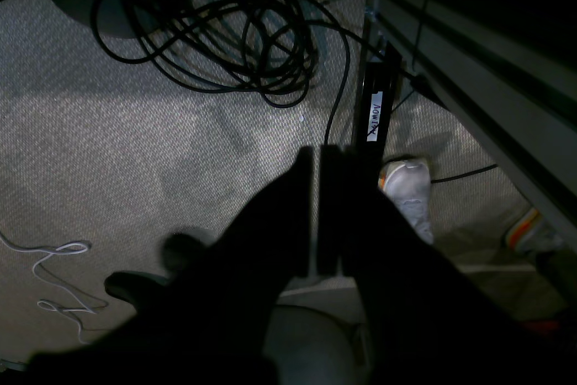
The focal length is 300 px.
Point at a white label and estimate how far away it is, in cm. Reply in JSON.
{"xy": [376, 101], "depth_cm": 60.1}
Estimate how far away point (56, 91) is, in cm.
62.7
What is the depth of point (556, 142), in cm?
14.6
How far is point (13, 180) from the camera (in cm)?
75.9
